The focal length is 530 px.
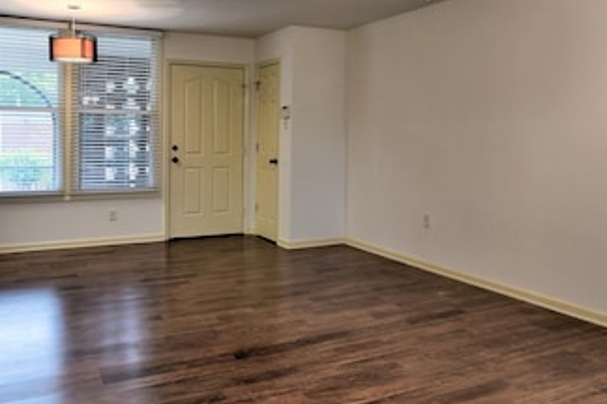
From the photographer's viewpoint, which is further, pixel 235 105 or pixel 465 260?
pixel 235 105

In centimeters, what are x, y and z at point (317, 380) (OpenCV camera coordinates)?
(6, 87, 277)

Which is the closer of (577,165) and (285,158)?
(577,165)

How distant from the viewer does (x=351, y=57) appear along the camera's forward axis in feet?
19.0

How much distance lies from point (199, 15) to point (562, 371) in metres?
4.13

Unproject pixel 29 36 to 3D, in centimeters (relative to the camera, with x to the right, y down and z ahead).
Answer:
(-282, -171, 518)

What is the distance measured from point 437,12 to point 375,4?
1.80ft

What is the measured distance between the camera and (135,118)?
5807 mm

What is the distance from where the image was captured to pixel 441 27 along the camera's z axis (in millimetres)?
4633

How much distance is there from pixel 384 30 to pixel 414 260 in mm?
2286

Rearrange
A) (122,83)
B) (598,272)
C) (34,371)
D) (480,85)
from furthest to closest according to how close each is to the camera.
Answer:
(122,83) > (480,85) > (598,272) > (34,371)

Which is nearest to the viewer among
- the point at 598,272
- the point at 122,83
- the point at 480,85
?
the point at 598,272

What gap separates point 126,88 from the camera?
18.7ft

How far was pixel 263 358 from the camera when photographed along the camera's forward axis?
3.01 metres

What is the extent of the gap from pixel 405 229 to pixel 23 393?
3576 millimetres

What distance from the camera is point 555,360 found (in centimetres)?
311

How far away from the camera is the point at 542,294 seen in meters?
4.04

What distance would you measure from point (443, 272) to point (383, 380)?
2.21 metres

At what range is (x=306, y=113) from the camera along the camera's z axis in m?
5.71

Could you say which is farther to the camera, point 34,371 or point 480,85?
point 480,85

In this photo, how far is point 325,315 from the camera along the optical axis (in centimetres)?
373

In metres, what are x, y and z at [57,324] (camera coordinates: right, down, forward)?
(-1.58, 0.77, 3.45)

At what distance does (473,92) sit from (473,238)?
47.6 inches
